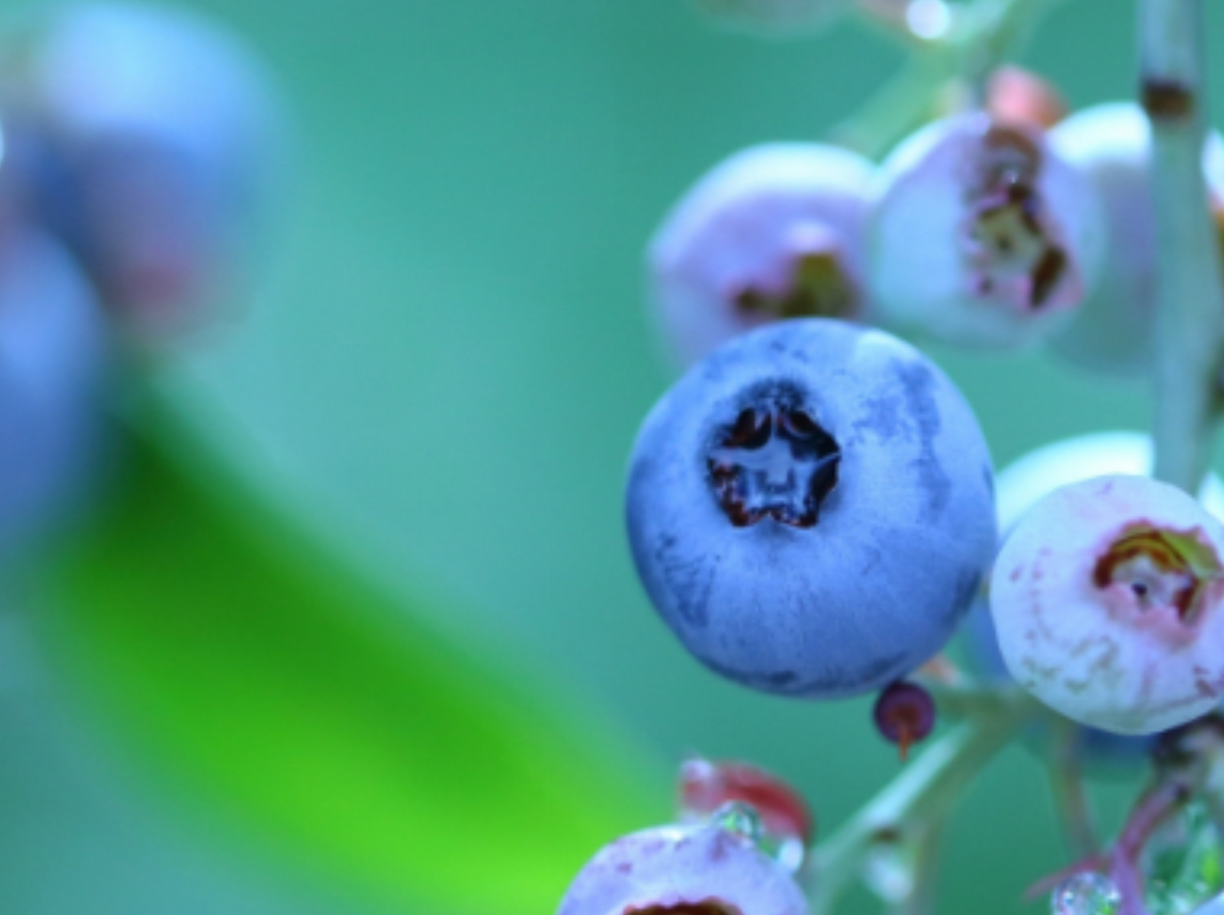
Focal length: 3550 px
Operator: Estimate how far from the lens the blurred leaf at [335, 704] is.
Robot: Its depth is about 16.3 centimetres.
